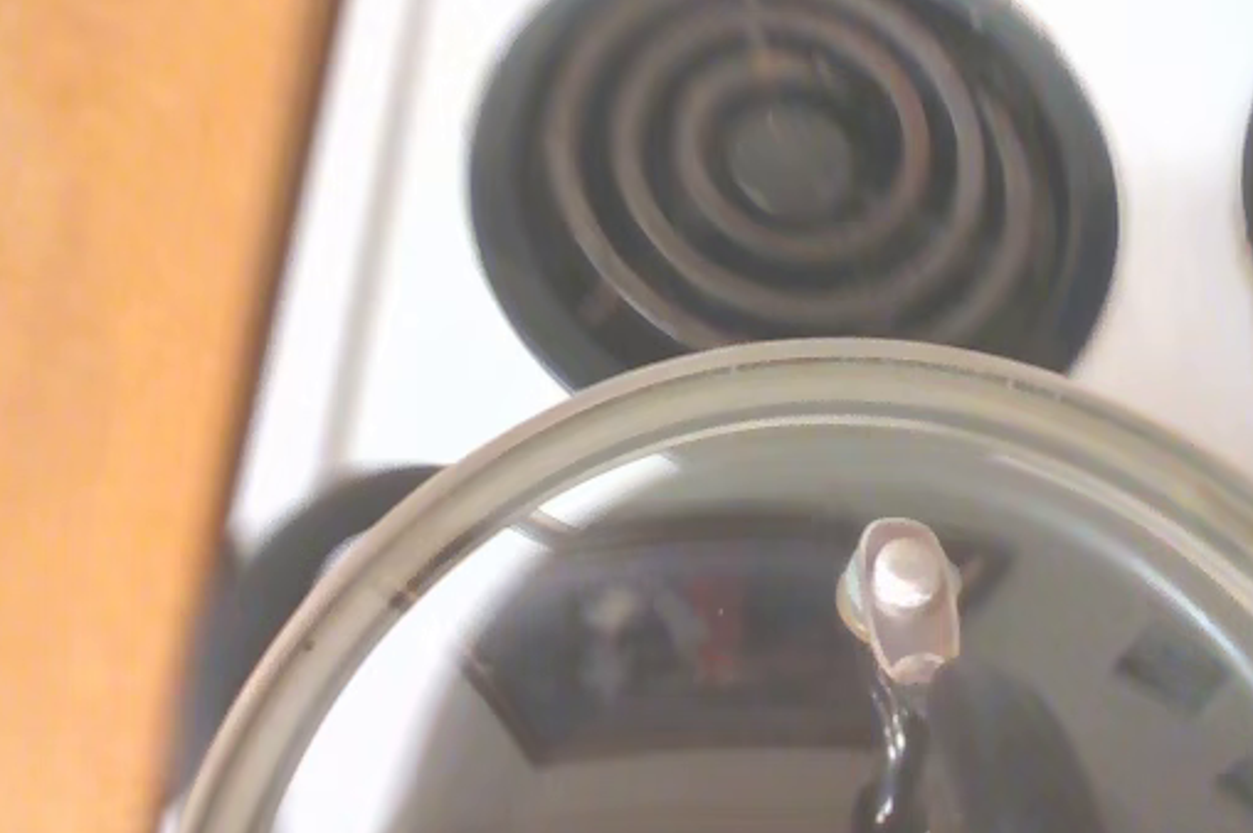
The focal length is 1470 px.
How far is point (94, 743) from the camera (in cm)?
34.3
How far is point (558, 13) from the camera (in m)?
0.43
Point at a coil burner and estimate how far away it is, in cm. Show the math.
Location: (792, 144)
Endpoints: (473, 161), (1102, 138)
Apparent size = √((1102 - 473)² + (161 - 138)²) = 629 px
Actual size ≈ 18.0 cm
Depth = focal length · actual size / apparent size = 1470 · 18.0 / 629 = 42.1 cm
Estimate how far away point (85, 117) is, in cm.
40.2
